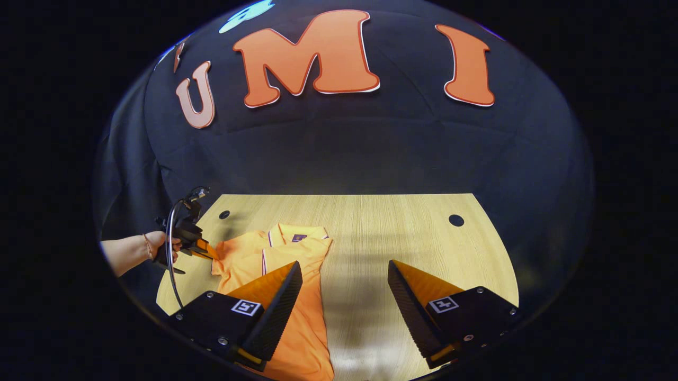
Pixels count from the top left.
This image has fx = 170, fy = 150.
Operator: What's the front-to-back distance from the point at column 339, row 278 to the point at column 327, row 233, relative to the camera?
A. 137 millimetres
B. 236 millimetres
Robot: A.
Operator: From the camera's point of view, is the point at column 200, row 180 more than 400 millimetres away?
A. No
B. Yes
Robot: B.
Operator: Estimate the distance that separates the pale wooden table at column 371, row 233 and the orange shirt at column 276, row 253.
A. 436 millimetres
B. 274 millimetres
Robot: B.
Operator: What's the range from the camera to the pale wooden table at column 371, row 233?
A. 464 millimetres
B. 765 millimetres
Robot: A.
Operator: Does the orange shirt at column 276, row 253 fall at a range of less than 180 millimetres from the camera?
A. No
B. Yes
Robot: A.
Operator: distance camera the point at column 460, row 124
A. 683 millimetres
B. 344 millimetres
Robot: B.
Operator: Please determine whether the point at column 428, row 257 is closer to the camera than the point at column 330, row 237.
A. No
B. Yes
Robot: B.
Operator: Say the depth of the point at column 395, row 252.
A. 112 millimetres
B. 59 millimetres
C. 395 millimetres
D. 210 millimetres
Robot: C.
